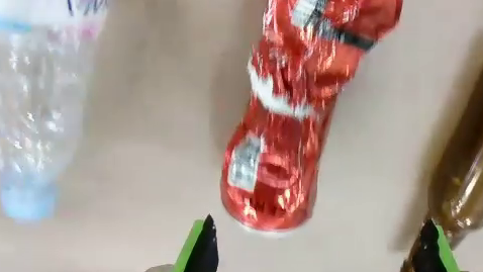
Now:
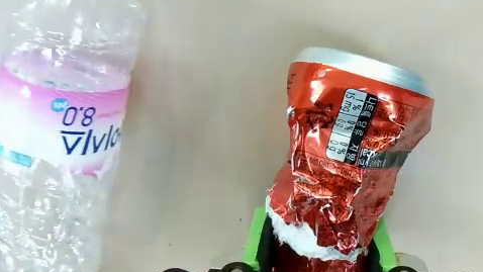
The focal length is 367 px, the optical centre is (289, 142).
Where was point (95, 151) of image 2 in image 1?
[95, 12]
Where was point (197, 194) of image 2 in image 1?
[177, 58]
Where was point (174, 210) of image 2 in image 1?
[152, 75]
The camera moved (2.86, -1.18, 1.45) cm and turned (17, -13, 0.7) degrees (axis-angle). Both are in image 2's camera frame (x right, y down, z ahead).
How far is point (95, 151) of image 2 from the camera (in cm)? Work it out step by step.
In image 1: (95, 12)
Lens distortion: too large to triangulate
Depth by eye ~ 12.1 cm
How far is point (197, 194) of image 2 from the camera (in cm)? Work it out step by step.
In image 1: (177, 58)
Lens distortion: too large to triangulate
Depth by eye ~ 16.6 cm
